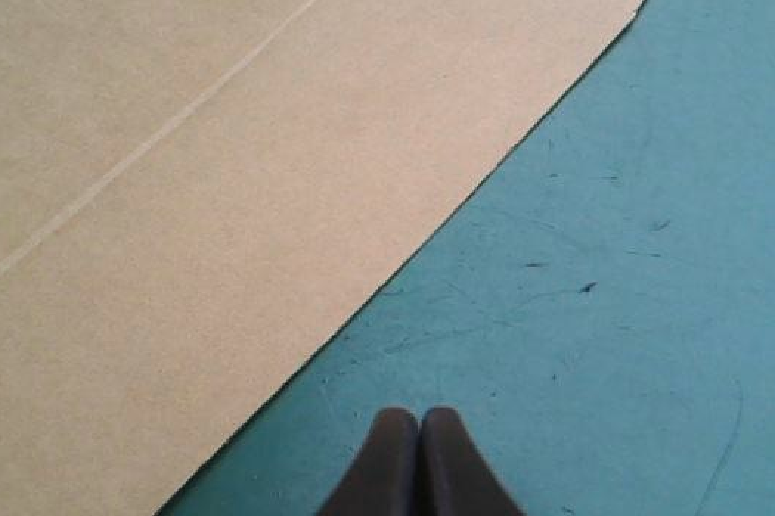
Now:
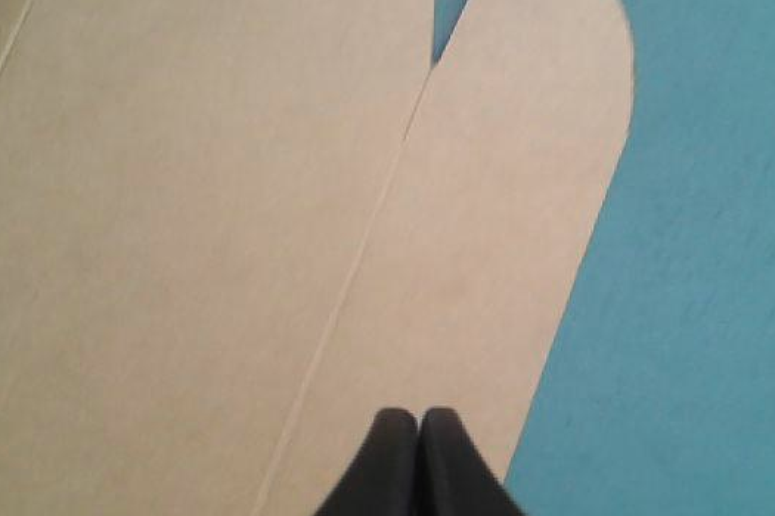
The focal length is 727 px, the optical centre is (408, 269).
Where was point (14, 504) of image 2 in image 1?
[80, 207]
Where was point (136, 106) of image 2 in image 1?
out of view
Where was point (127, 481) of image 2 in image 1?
[220, 174]
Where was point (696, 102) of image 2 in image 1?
out of view
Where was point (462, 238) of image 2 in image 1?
out of view
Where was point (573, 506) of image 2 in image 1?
out of view
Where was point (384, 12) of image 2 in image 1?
out of view
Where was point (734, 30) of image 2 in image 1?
out of view
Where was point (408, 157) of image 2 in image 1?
out of view
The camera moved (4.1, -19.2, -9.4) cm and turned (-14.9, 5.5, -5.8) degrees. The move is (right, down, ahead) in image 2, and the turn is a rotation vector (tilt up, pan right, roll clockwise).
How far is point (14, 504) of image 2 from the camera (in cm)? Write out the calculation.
Match in image 1: (80, 207)
Lens distortion: small
Corrected for the turn = (80, 207) rotated by (14.9, -5.5, 5.8) degrees = (-15, -43)
Disparity in y = -43 - 504 = -547 px
Pixels from centre = -43 - 269 = -312 px
Depth = (focal length * move down - pixels from centre * move ahead) / disparity = (727 * (-19.2) - (-312) * (-9.4)) / (-547) = (-13958.4 - 2932.8) / (-547) = -16891.2 / (-547) = 30.9 cm
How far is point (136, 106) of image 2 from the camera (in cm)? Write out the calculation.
Match in image 1: out of view, so can't triangulate
Depth ≈ 33.8 cm
